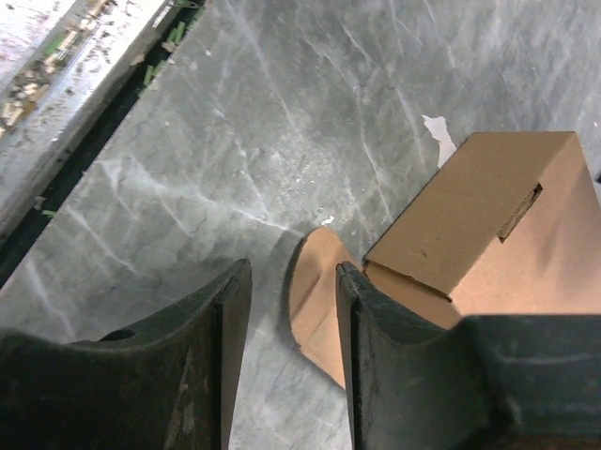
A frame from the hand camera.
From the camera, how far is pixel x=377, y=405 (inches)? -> 3.0 inches
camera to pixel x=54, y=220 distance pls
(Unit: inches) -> 4.7 inches
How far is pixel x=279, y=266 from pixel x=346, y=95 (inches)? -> 3.1 inches
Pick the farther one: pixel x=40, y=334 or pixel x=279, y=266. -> pixel x=279, y=266
